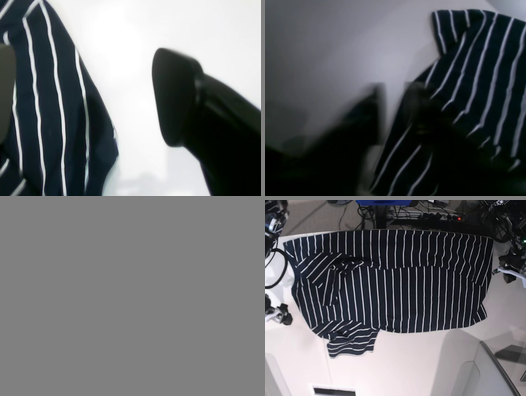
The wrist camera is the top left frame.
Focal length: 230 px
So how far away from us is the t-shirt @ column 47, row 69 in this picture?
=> I'd say 22.1 centimeters.
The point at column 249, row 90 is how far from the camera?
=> 21.0 centimeters.
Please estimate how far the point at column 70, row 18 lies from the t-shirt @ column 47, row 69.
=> I get 5.7 centimeters.
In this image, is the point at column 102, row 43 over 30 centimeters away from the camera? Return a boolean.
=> False
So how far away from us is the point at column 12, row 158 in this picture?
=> Its depth is about 22.5 centimeters.
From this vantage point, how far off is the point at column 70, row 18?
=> 22.4 centimeters or so.
